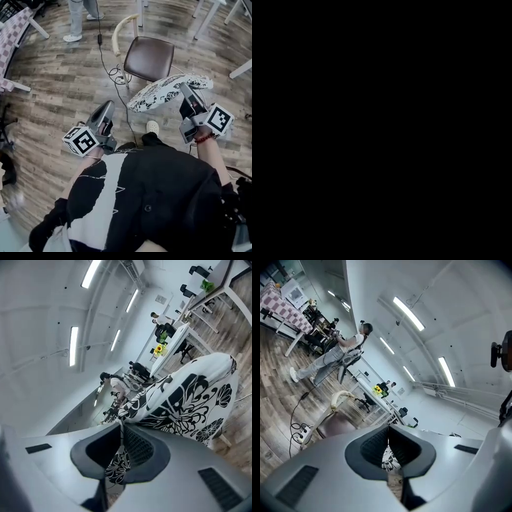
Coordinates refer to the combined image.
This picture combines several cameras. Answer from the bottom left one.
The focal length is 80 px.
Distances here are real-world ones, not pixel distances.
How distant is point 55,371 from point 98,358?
2.701 meters

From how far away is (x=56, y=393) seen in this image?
2.533 meters

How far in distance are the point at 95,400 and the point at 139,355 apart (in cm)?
447.6

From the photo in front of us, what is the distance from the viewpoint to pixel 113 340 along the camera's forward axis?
383.7cm

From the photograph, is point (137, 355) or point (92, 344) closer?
point (92, 344)

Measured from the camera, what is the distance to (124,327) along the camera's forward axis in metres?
4.209

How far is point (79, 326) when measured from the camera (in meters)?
2.222

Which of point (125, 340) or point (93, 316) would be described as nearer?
point (93, 316)

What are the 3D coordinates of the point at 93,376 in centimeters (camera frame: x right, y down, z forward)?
(-174.6, -51.7, 402.5)

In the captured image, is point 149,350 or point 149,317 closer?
point 149,317

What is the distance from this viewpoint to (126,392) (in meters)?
1.511

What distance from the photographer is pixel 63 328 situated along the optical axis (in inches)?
70.40

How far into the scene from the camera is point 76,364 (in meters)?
3.329

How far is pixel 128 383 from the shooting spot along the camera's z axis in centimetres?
150.9

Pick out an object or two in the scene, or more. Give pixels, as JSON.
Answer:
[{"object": "cushion", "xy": [190, 399]}]

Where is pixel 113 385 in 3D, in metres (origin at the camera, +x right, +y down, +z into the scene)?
(-0.235, -0.014, 1.439)

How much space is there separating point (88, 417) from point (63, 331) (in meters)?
5.128

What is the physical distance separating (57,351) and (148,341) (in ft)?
15.674
